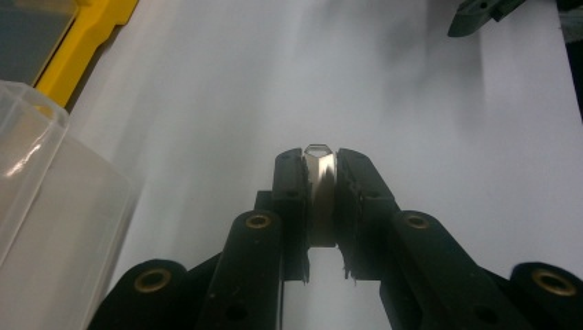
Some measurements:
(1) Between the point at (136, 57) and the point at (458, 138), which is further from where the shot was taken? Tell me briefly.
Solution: the point at (136, 57)
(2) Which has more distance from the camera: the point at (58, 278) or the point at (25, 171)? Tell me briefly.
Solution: The point at (58, 278), I'd say.
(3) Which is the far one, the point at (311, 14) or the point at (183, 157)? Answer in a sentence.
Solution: The more distant is the point at (311, 14).
